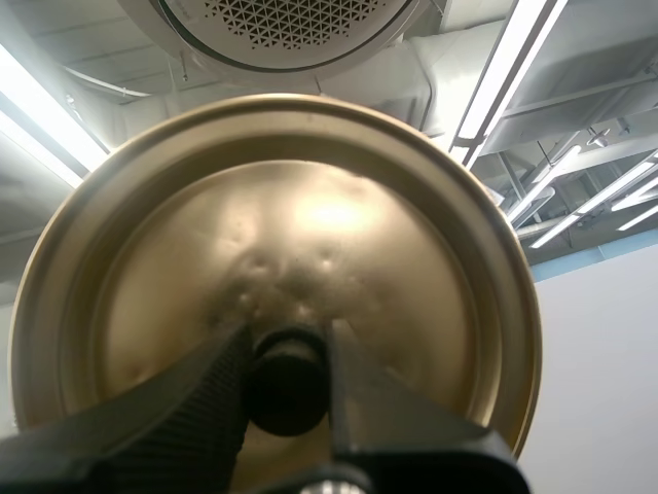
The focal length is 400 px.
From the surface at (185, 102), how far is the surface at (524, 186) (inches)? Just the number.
137.2
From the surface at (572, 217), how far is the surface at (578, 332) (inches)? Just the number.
203.8
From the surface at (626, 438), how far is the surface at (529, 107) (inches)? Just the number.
95.2
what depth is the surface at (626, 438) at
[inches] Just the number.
20.7
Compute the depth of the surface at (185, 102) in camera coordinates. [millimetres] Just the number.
2361
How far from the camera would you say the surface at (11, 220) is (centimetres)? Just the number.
214.0
